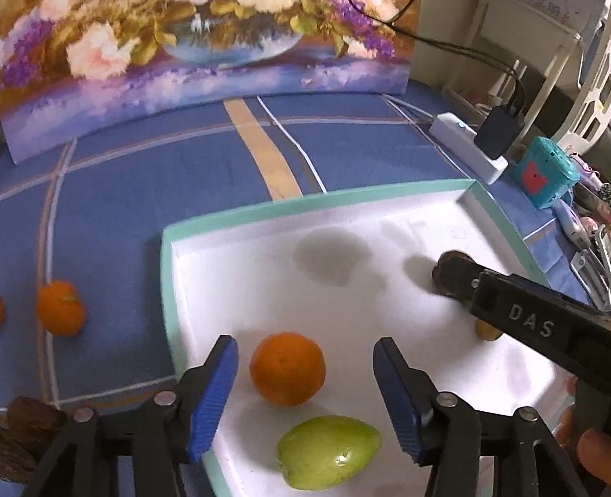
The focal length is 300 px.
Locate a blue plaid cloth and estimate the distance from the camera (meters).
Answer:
[116, 195], 0.210 meters

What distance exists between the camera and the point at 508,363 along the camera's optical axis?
0.180 m

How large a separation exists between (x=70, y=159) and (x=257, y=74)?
24.0 cm

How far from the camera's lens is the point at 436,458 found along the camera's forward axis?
5.9cm

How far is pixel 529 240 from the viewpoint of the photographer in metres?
0.274

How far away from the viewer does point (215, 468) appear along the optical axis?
104 mm

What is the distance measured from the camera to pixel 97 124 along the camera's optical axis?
0.259m

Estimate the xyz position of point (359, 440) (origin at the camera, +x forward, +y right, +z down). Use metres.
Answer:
(0.113, 0.025, 0.088)

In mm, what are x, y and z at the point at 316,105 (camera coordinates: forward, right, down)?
(344, 15, -184)

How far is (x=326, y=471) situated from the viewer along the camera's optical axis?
0.101 m

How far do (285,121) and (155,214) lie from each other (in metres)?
0.177

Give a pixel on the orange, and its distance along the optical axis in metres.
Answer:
[287, 368], 0.130 metres

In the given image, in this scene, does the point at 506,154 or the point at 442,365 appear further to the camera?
the point at 506,154

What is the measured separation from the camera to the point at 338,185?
0.825 feet

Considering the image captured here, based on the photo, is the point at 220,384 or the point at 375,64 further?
the point at 375,64

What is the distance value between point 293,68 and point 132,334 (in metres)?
0.347

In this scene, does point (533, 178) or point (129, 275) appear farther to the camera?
point (533, 178)

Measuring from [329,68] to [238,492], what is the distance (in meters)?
0.446

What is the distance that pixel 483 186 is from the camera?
31.6 centimetres

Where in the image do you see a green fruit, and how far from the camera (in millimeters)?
[327, 452], 106 millimeters
